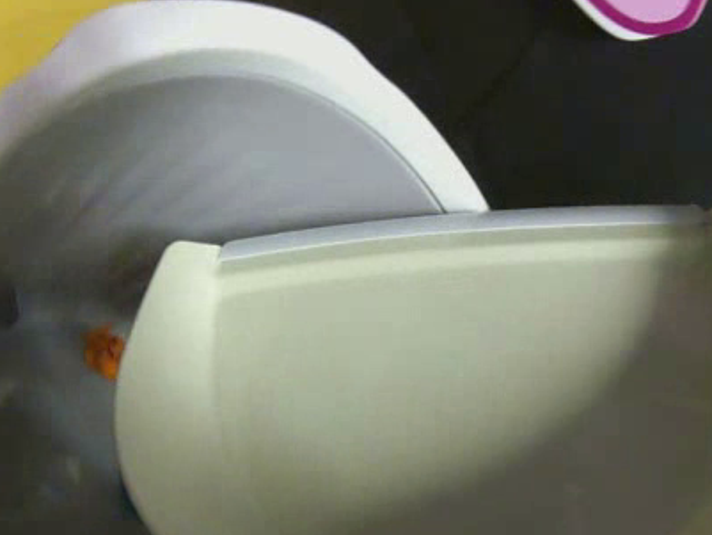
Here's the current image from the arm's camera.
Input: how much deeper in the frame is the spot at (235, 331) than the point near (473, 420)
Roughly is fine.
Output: 42 mm
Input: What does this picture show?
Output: It shows a close-up of a smooth, pale panel with a raised edge in front of a curved, light-rimmed object that has a small crumpled scrap inside, with a dark surface behind.
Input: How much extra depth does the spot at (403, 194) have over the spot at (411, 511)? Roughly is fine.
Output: 84 mm
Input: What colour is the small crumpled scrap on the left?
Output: The small crumpled scrap is orange.
